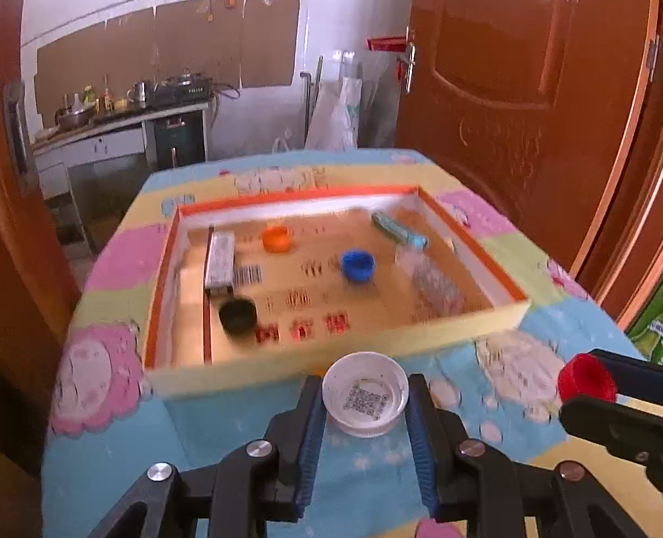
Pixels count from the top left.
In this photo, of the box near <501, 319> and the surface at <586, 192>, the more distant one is the surface at <586, 192>.
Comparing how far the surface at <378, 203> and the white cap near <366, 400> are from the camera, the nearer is the white cap near <366, 400>.
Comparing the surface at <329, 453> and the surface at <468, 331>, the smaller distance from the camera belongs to the surface at <329, 453>.
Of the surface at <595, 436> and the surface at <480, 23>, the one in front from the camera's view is the surface at <595, 436>.
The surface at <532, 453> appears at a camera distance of 16.7cm.
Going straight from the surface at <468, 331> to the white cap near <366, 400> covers 16.0cm.
